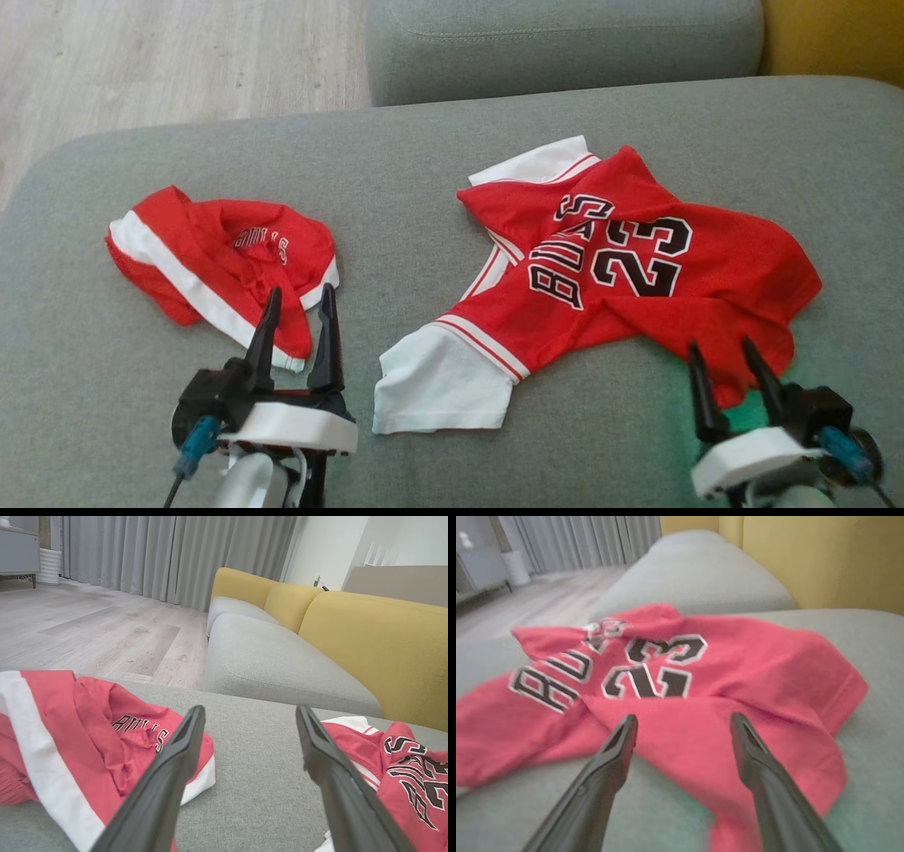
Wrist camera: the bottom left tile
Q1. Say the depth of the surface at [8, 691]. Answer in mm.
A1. 187 mm

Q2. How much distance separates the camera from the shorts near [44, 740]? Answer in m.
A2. 0.176 m

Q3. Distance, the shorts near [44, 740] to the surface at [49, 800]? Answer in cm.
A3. 4.3 cm

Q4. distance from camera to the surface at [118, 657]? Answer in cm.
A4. 135.9 cm

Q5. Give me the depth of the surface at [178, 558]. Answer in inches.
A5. 127.5 in

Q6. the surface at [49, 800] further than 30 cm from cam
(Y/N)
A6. N

